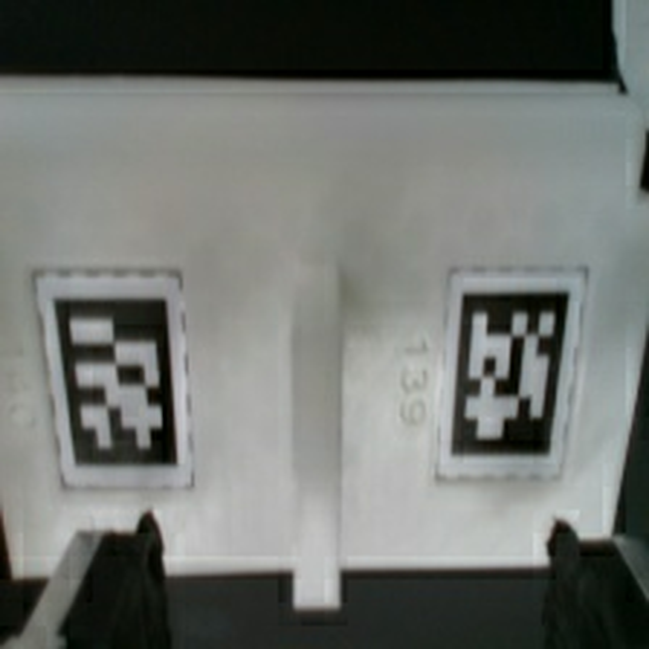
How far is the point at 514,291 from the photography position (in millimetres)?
85

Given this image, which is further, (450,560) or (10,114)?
(450,560)

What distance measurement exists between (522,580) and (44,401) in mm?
112

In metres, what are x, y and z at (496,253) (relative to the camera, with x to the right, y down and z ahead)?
(0.031, -0.007, 0.084)

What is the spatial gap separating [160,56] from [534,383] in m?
0.079

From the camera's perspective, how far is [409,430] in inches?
3.59

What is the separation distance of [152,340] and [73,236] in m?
0.016

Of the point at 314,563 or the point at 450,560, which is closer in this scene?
the point at 314,563

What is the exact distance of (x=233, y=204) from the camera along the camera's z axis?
0.263ft

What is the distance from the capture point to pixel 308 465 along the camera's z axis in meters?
0.071

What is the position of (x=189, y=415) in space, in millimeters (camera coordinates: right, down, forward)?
(-27, 11, 89)

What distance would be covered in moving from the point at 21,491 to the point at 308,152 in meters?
0.069

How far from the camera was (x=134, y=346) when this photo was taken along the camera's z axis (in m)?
0.085

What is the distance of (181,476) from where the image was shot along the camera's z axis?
0.092 m

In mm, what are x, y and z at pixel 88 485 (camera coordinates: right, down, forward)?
(-48, 19, 92)

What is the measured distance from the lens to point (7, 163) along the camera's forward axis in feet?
0.254

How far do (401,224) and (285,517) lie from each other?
4.1 centimetres

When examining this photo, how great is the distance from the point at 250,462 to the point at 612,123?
0.075m

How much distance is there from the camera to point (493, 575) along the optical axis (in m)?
0.117

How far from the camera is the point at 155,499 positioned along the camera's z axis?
0.093m
